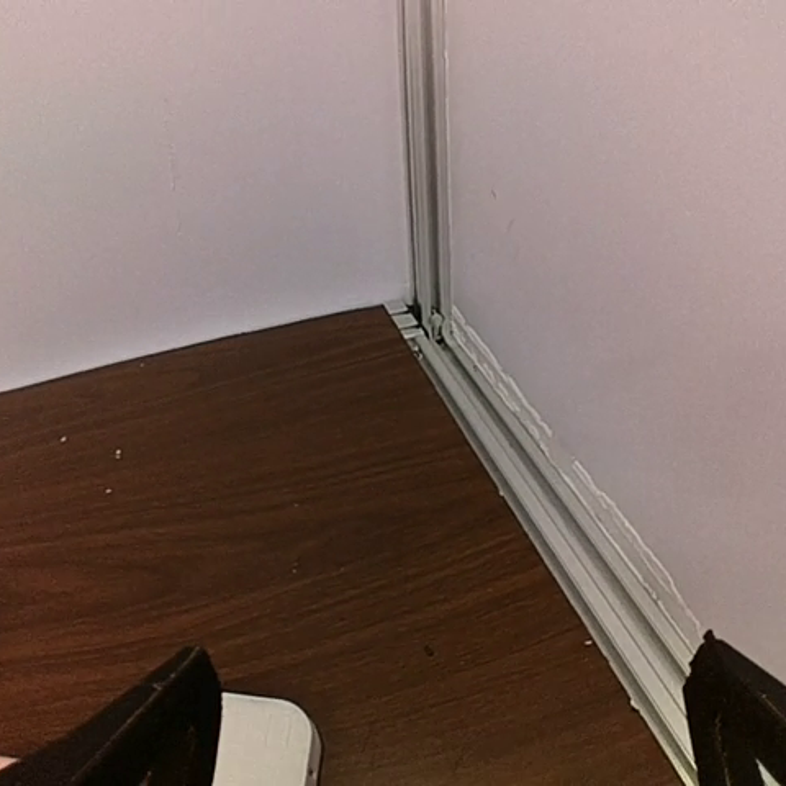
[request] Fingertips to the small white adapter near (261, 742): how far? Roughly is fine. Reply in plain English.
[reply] Distance from the fingertips to the small white adapter near (261, 742): 5 in.
